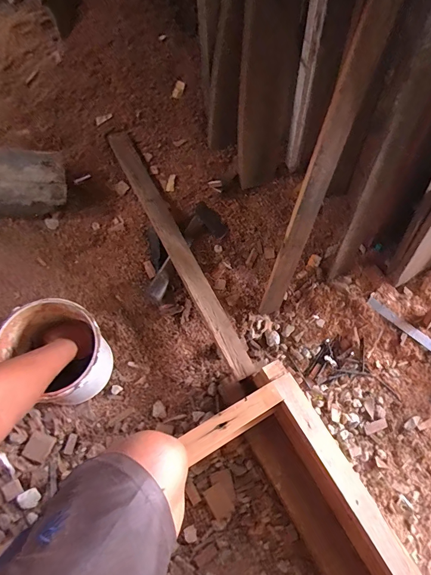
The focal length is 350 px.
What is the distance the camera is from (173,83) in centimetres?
91.8

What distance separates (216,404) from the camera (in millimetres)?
805

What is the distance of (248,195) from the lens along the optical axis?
979 mm

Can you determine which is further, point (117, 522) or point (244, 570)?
point (244, 570)

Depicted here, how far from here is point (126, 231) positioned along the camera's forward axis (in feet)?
3.013

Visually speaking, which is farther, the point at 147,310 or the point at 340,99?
the point at 147,310

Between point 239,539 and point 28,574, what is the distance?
430 mm

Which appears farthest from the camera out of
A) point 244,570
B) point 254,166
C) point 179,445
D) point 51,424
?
point 254,166

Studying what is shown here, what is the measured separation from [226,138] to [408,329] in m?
0.697

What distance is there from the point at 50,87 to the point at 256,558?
1.253m

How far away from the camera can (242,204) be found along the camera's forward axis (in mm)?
970

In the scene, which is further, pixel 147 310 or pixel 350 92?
pixel 147 310

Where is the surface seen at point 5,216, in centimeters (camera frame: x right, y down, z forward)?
(-50.9, -17.1, 89.3)

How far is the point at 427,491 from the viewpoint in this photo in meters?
0.749

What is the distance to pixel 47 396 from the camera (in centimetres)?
61.3

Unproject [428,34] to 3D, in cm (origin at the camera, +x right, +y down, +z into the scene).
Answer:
(33.1, -39.2, 54.0)

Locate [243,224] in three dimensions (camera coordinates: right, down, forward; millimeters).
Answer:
(78, -171, 965)

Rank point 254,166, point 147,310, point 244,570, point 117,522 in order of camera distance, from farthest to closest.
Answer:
1. point 254,166
2. point 147,310
3. point 244,570
4. point 117,522

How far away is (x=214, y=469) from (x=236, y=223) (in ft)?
1.982

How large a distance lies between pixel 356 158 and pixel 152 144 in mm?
552

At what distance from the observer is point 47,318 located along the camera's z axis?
2.376 feet

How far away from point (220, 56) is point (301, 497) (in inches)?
39.39

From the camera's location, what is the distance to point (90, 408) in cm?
79.0
